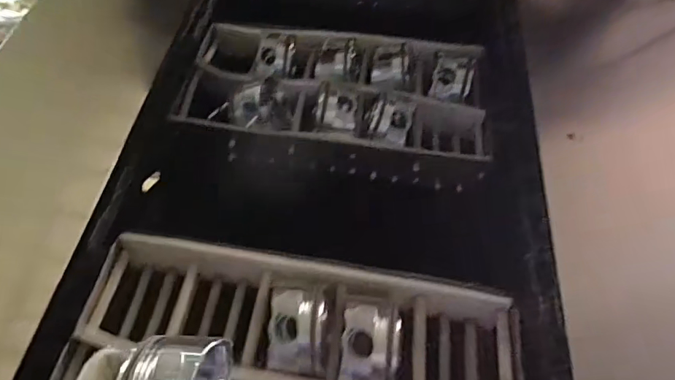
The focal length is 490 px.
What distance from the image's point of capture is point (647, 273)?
55.4cm

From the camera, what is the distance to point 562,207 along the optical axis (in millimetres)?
631

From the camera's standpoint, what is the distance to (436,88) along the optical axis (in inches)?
26.64

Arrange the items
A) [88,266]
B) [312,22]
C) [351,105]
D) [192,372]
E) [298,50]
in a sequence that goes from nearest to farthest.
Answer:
[192,372] → [88,266] → [351,105] → [298,50] → [312,22]

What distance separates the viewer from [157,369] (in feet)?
0.982

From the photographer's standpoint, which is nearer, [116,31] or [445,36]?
[116,31]

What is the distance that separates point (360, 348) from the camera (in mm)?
448

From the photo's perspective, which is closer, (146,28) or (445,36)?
(146,28)

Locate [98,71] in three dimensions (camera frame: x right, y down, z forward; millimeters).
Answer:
(-317, -157, 608)

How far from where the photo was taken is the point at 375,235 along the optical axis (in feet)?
2.207

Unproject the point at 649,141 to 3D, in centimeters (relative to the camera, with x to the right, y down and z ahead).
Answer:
(34.8, -5.6, 58.9)

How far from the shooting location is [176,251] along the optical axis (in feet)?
1.720

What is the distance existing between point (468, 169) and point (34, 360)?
550mm

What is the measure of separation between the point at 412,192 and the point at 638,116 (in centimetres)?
27.3

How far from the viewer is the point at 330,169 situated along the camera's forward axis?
26.06 inches

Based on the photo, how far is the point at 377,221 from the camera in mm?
670

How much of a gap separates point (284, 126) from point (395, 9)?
14.62 inches

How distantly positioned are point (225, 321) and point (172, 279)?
85 mm

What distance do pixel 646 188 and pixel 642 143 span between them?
5.6 cm

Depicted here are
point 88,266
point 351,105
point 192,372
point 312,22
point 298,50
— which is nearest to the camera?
point 192,372

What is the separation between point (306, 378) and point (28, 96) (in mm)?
441

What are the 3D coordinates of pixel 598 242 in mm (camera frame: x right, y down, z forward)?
(294, 58, 596)

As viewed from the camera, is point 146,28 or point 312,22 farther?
point 312,22
